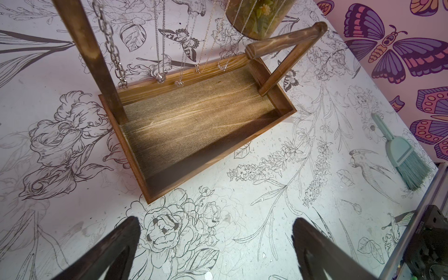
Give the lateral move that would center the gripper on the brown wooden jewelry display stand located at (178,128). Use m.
0.064 metres to the left.

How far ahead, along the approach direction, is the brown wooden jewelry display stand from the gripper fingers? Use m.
0.177 metres.

